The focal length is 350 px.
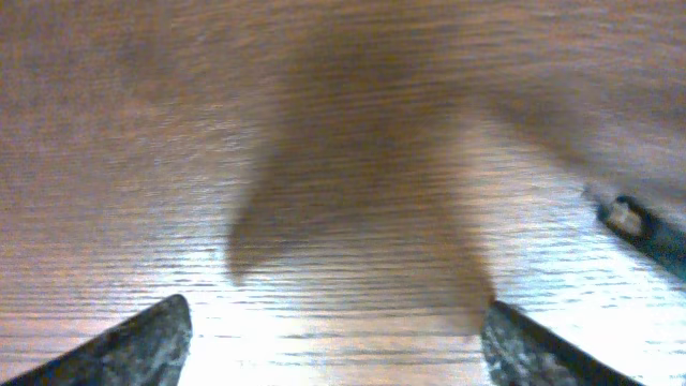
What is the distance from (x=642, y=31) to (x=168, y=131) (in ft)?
0.38

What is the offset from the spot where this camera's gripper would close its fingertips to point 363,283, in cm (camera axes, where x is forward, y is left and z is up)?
(0.6, -0.7, 0.8)

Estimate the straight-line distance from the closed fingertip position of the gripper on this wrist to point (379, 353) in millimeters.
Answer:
23

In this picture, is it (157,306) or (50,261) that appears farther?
(50,261)

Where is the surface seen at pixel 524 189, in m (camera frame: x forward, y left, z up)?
(0.085, -0.045, 0.001)

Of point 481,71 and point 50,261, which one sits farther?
point 50,261

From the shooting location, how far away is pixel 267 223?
0.329 ft

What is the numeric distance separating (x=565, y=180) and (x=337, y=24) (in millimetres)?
66

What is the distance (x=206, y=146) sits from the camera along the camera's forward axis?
0.316 feet

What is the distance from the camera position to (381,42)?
0.08 metres

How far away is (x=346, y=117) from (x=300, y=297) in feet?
0.18

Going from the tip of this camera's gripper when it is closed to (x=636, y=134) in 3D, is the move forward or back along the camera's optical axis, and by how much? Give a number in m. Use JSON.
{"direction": "back", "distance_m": 0.018}

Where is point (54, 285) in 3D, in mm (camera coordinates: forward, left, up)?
(123, 103, -33)

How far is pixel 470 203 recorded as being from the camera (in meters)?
0.09

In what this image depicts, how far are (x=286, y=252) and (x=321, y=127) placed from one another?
0.04 meters

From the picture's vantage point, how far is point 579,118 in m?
0.08

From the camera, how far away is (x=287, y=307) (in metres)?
0.11

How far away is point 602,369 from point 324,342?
73 millimetres

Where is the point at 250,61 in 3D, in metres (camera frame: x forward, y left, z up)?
(0.087, 0.024, 0.033)

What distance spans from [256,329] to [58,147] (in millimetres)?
83

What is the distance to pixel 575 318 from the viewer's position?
9.3 cm

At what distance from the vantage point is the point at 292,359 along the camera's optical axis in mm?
114

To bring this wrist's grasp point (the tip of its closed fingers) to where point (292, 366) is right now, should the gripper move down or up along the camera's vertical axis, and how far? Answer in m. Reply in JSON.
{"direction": "down", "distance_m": 0.023}

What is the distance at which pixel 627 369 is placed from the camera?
9.5cm

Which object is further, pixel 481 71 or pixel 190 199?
pixel 190 199
